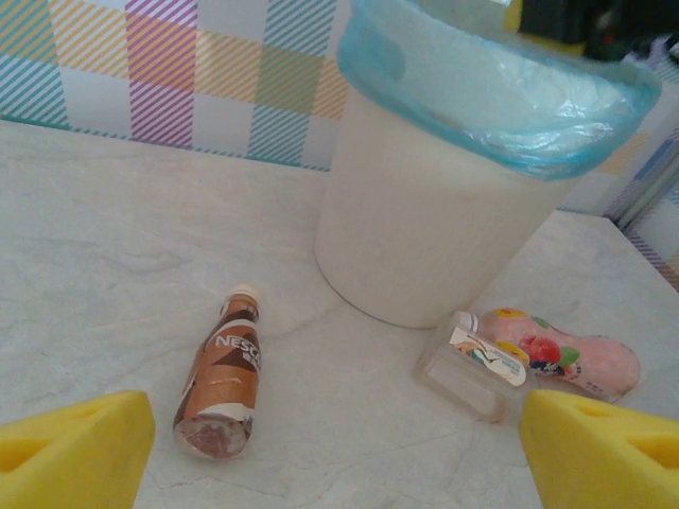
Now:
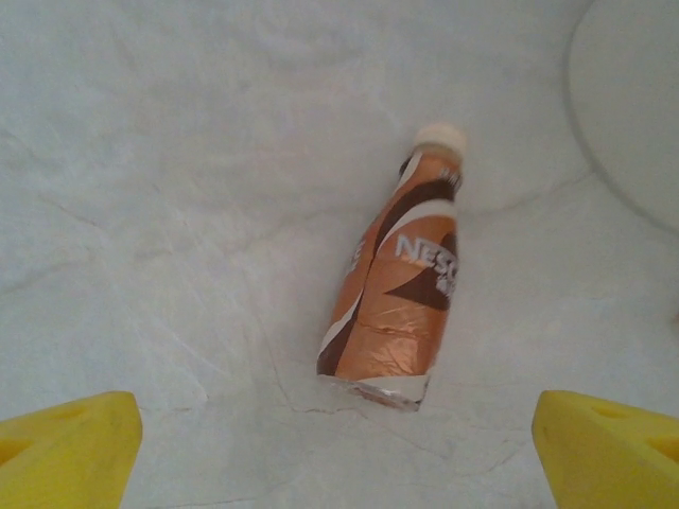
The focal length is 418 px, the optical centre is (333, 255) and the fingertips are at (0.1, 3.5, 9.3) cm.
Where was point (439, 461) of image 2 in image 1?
[281, 500]
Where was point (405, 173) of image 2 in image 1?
[222, 313]
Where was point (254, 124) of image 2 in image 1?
[119, 306]
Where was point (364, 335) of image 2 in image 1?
[200, 389]
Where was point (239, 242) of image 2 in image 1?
[111, 378]
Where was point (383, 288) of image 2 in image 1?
[210, 362]
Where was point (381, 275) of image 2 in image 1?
[208, 357]
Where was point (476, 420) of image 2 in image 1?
[302, 463]
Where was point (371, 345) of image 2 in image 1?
[205, 392]
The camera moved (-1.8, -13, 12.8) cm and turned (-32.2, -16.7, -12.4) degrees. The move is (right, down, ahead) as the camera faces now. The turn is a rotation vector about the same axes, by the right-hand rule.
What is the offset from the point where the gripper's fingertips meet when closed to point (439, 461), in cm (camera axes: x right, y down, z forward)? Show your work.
Same point in image 1: (281, 500)
Lens distortion: small
Corrected for the turn = (281, 500) rotated by (32.2, 16.7, 12.4) degrees = (384, 240)
Shift in y = 240 - 461 = -221 px
Pixels from centre = 240 - 255 = -15 px
Depth = (focal length × move down - pixels from centre × move ahead) / shift = (418 × (-13) - (-15) × 12.8) / (-221) = (-5434 - (-192)) / (-221) = -5242 / (-221) = 23.7 cm
Right of the camera ≈ 6.1 cm
Down from the camera ≈ 11.8 cm
Offset = (right, down, depth) - fingertips = (6.1, 11.8, 23.7) - (0.1, 3.5, 9.3) = (6.0, 8.3, 14.4) cm
Would the fingertips close on that exact spot? no
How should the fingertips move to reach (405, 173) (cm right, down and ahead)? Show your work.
Same point in image 1: (222, 313)
Lens distortion: small
Corrected for the turn = (222, 313) rotated by (32.2, 16.7, 12.4) degrees = (361, 55)
Shift in y = 55 - 173 = -118 px
Pixels from centre = 55 - 255 = -200 px
Depth = (focal length × move down - pixels from centre × move ahead) / shift = (418 × (-13) - (-200) × 12.8) / (-118) = (-5434 - (-2560)) / (-118) = -2874 / (-118) = 24.4 cm
Right of the camera = (x - centre x) × depth / focal length = (405 - 333) × 24.4 / 418 = 4.2 cm
Down from the camera = (y - centre y) × depth / focal length = (173 - 255) × 24.4 / 418 = -4.8 cm
Offset = (right, down, depth) - fingertips = (4.2, -4.8, 24.4) - (0.1, 3.5, 9.3) = (4.1, -8.3, 15.1) cm
Would the fingertips close on that exact spot? no
